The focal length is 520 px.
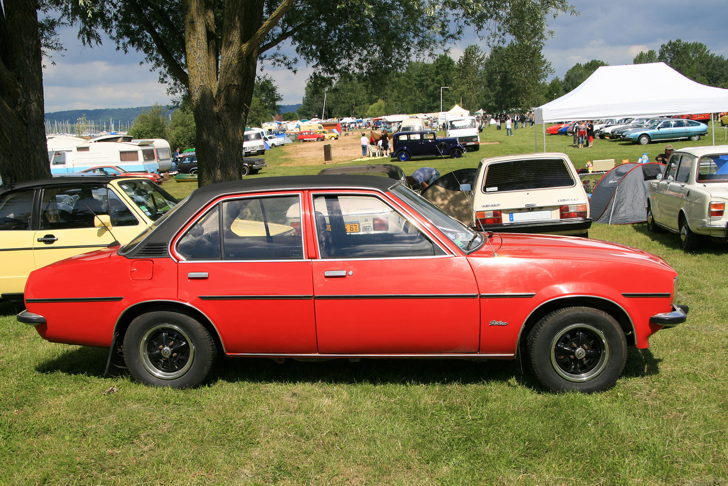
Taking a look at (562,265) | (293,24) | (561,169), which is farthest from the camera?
(293,24)

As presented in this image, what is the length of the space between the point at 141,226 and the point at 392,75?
9818mm

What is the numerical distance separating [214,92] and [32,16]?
3192 mm

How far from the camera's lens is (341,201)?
157 inches

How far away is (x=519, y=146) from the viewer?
34344 millimetres

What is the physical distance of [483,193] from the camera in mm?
8109

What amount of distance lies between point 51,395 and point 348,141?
5422 cm

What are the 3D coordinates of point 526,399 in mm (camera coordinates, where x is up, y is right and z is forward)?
(-1124, 1172, 3740)

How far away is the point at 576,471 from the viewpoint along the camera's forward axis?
9.74ft

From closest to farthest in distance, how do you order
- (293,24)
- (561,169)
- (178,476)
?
1. (178,476)
2. (561,169)
3. (293,24)

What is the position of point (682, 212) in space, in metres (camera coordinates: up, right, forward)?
(0.50, 5.19, 8.48)

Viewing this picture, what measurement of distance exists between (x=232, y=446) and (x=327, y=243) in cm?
153

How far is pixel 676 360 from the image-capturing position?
4.36 m

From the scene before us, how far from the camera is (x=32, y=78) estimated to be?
879cm

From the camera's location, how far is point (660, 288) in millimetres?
3682

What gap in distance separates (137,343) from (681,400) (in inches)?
160

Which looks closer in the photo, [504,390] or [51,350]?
[504,390]

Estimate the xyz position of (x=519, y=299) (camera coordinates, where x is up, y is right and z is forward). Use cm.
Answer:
(-40, 109, 366)

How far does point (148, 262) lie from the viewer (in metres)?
4.01

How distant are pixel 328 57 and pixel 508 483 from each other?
41.8 feet

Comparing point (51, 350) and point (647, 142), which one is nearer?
point (51, 350)

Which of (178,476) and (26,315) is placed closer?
(178,476)

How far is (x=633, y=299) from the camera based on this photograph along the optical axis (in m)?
3.67
